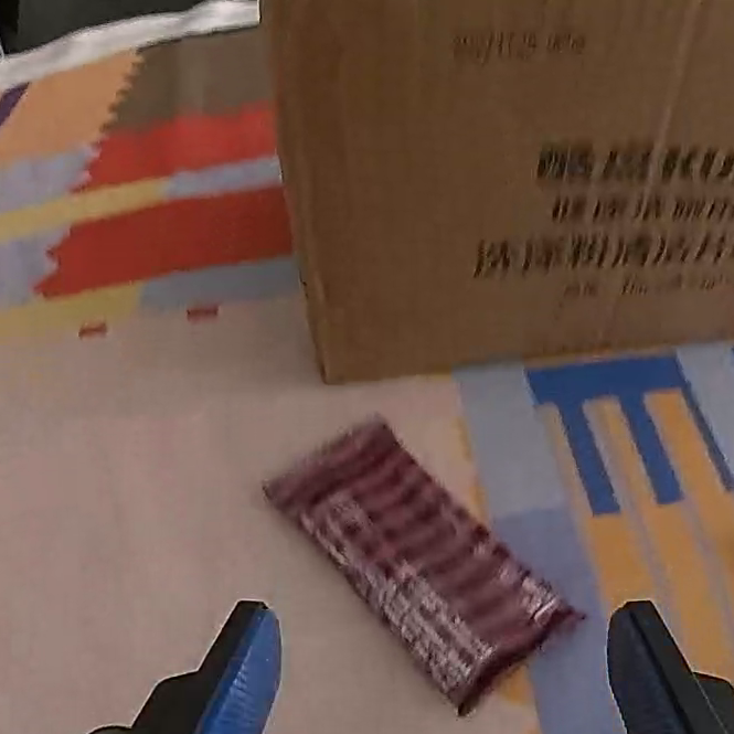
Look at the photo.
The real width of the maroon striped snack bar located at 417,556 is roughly 0.04 metres.
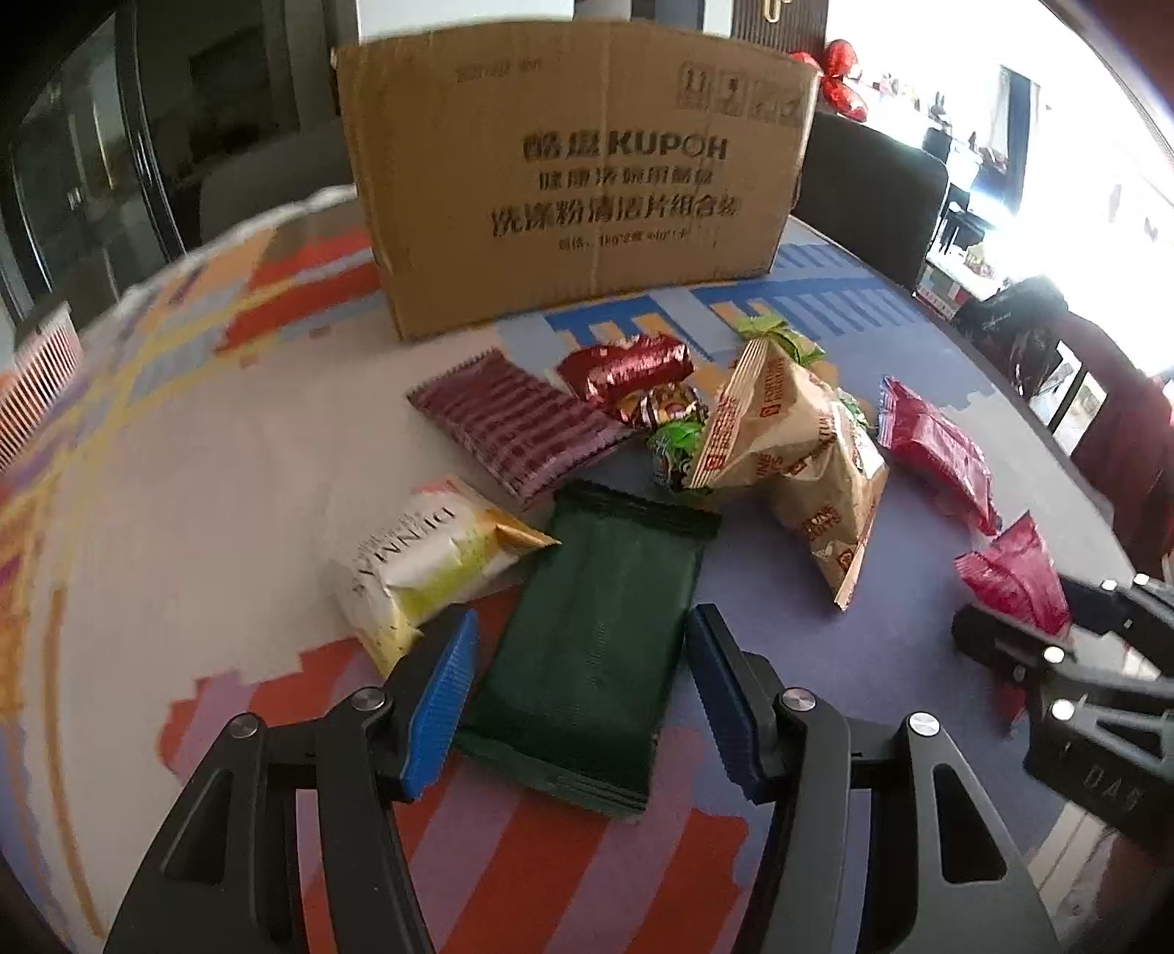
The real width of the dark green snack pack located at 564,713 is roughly 0.05 metres.
